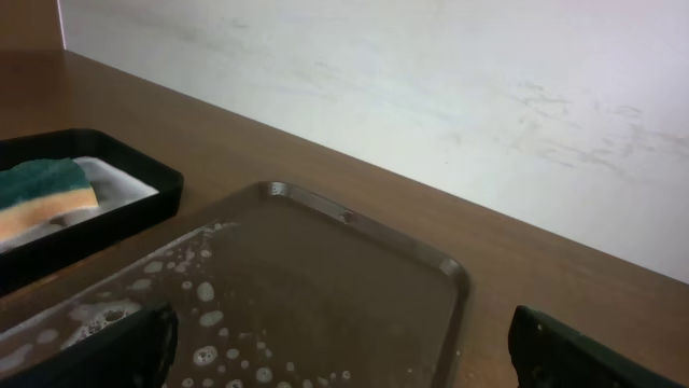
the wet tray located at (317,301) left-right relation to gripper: left
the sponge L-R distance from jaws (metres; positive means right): -0.296
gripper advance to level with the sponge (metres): 0.241
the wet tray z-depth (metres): 0.332
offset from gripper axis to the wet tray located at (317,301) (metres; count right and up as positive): (-0.024, -0.160)
